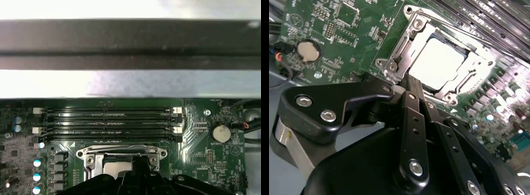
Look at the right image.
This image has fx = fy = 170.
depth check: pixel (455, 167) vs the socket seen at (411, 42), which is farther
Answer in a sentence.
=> In this photo, of pixel (455, 167) and the socket seen at (411, 42), the more distant one is the socket seen at (411, 42).
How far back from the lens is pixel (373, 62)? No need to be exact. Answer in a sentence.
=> Pixel (373, 62) lies at roughly 17 centimetres from the camera.
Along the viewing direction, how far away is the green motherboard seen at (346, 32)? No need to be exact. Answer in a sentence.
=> The z-distance from the camera to the green motherboard seen at (346, 32) is 16 centimetres.
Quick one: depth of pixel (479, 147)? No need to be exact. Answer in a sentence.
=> The camera sees pixel (479, 147) at a depth of 10 centimetres.
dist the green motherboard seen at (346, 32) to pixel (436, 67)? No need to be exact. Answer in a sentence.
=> Between the green motherboard seen at (346, 32) and pixel (436, 67), the distance is 9 centimetres.
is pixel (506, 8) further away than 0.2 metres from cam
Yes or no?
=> No.
